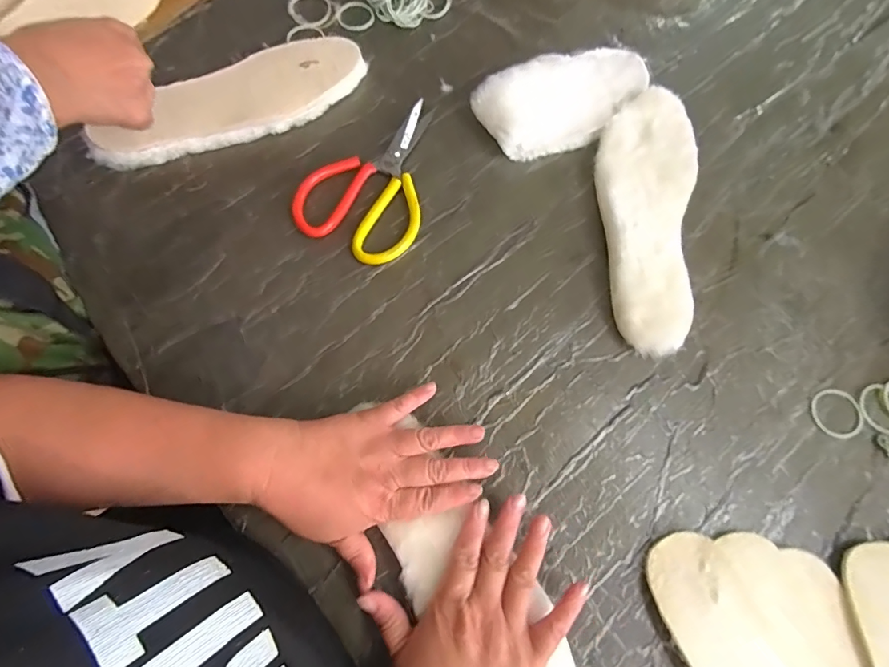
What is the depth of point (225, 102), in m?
0.46
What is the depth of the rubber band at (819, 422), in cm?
39.0
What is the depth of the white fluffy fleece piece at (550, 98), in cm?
46.9
